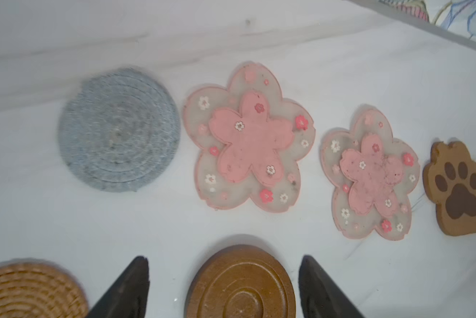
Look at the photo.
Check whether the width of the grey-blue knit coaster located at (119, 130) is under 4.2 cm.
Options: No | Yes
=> No
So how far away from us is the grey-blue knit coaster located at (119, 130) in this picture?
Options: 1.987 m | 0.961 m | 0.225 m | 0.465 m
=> 0.225 m
